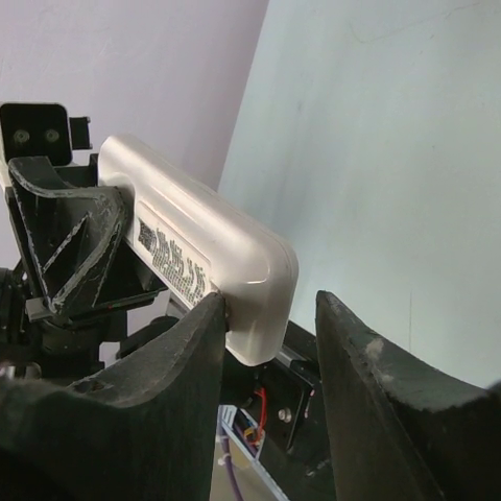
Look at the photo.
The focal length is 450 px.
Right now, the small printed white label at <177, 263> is 4.0 cm from the gripper tips.
